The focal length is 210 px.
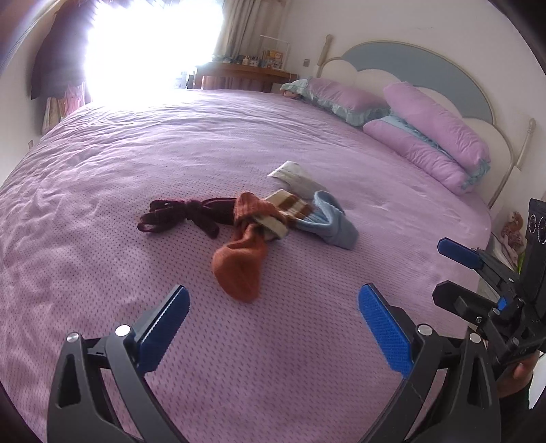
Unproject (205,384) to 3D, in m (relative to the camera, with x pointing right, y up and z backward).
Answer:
(-0.046, -0.106, -0.107)

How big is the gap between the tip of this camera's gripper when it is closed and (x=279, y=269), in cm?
6.8

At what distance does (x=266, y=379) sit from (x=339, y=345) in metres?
0.068

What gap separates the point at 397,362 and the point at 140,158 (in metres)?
0.405

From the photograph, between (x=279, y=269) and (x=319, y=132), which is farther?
(x=319, y=132)

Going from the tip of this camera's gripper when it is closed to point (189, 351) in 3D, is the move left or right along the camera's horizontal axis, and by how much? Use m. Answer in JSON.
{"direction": "left", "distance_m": 0.060}

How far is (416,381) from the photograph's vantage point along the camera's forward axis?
3.9cm

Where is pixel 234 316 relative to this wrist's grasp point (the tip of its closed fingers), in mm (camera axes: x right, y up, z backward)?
(-31, -35, -21)

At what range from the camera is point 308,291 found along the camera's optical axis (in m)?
0.186

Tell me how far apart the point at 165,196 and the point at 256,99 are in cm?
104.9

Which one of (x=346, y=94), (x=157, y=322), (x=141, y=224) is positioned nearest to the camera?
(x=157, y=322)

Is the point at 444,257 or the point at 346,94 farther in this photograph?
the point at 346,94

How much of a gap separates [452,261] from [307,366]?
0.362 m

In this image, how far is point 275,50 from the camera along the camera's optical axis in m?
1.824

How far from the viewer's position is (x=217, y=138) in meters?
0.417

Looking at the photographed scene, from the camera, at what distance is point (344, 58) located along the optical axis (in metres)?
1.283

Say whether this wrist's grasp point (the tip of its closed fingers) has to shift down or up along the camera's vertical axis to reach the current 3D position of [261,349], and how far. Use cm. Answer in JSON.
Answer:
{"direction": "down", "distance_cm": 5.5}

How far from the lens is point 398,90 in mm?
728

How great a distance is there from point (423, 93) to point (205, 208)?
1109 millimetres

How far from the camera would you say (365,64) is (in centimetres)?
115.9

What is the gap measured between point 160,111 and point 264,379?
2.481 feet

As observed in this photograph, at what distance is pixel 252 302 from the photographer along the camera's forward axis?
0.541ft

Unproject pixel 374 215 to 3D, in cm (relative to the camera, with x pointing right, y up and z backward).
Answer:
(16.8, 2.0, -32.6)

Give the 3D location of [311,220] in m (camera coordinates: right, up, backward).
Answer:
(0.046, 0.009, -0.256)

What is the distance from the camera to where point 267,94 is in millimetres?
1280

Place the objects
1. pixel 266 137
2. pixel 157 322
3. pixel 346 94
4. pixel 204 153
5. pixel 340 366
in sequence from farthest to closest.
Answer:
pixel 346 94, pixel 266 137, pixel 204 153, pixel 340 366, pixel 157 322

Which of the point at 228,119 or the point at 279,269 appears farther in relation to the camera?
the point at 228,119
